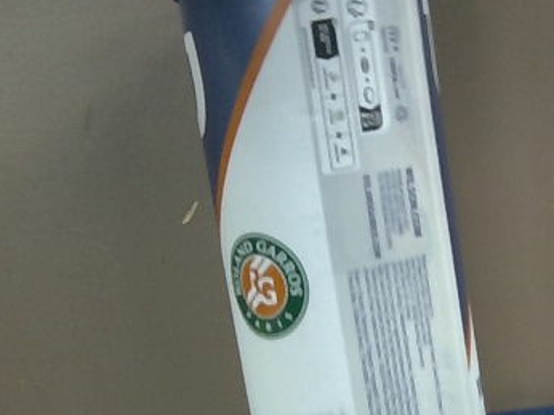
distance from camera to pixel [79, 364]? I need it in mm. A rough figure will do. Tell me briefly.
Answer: 282mm.
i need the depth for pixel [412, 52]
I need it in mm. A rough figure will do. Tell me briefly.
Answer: 202mm, roughly.
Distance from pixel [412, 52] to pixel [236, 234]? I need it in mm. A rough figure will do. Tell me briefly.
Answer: About 72mm, straight-line.
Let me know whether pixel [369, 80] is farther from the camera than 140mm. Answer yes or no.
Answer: Yes
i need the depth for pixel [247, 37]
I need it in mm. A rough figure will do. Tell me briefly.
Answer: About 201mm from the camera.
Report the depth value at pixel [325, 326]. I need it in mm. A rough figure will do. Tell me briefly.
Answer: Looks like 202mm.
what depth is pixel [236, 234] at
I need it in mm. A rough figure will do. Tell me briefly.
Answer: 216mm or so.
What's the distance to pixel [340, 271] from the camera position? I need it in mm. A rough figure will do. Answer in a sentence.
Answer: I'd say 200mm.
